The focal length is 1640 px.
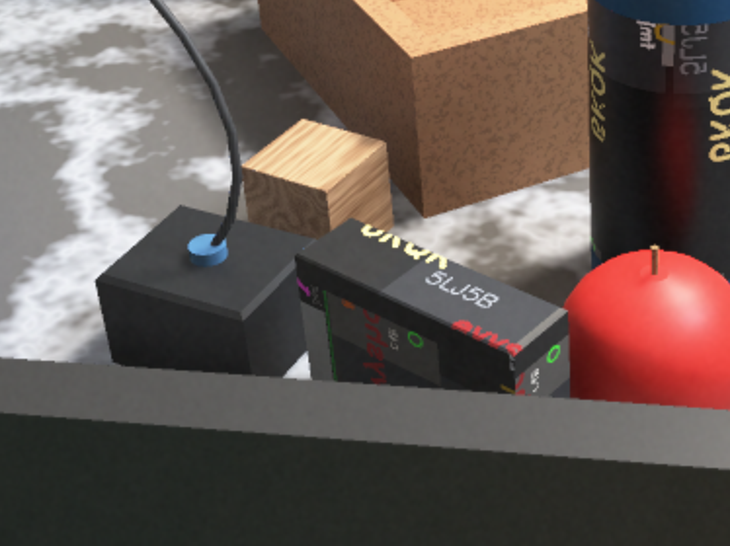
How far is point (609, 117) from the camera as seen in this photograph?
0.569 meters

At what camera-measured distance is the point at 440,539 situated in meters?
0.389

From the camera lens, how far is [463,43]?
2.087 ft

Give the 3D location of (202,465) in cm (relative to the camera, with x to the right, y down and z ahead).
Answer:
(-3.8, 4.5, 39.2)

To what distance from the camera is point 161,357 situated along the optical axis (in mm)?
594

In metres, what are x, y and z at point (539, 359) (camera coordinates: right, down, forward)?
(0.053, 0.026, 0.496)

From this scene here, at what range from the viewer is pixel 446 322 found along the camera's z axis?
500mm

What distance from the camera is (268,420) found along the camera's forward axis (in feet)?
1.263

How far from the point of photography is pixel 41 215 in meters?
0.701

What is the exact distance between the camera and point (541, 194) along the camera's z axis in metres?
0.681

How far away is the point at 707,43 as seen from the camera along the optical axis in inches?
21.06
